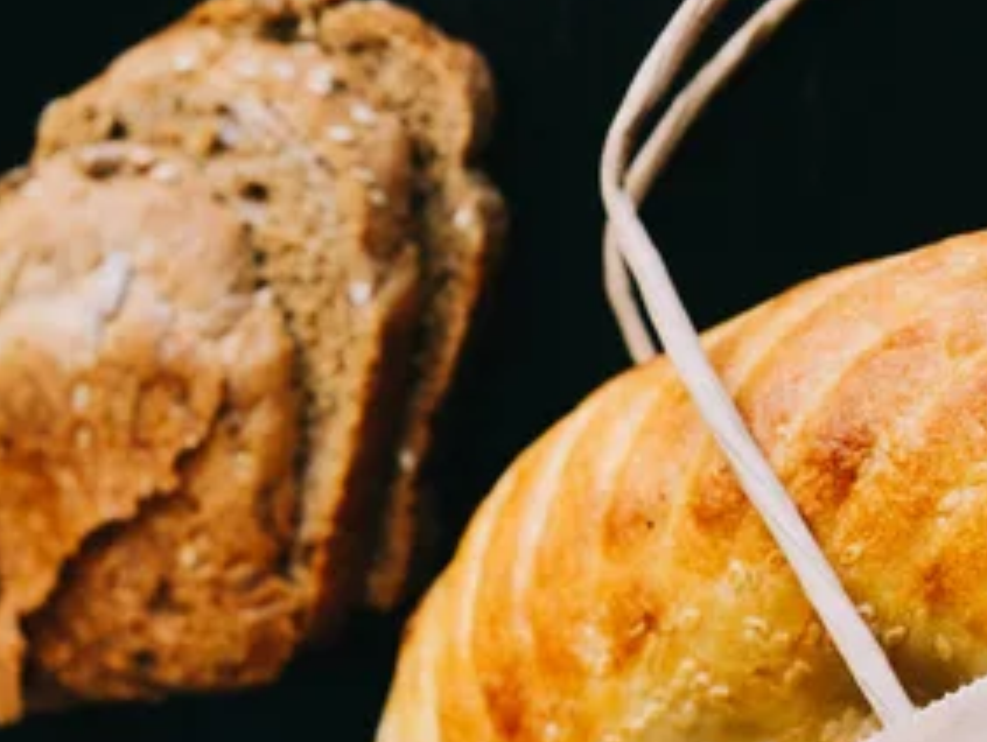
estimated depth of the bread loaf at (180, 390) (m)	0.49
depth to point (519, 187) (m)	0.50
the seeded brown bread at (435, 194) depth (m)	0.50
